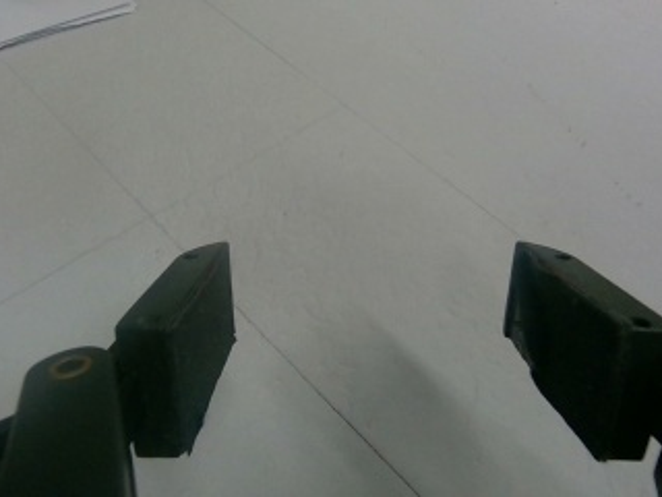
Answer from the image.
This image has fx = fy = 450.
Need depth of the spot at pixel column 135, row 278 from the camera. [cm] The depth is 13.0 cm.
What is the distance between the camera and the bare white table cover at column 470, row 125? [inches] It's 7.6 in away.
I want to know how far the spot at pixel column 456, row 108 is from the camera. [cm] Somewhere near 19.8 cm.
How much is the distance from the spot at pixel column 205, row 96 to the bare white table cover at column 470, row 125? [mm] Estimated: 111 mm.
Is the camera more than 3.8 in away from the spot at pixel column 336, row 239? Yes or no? Yes.
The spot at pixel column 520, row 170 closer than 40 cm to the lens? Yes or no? Yes.
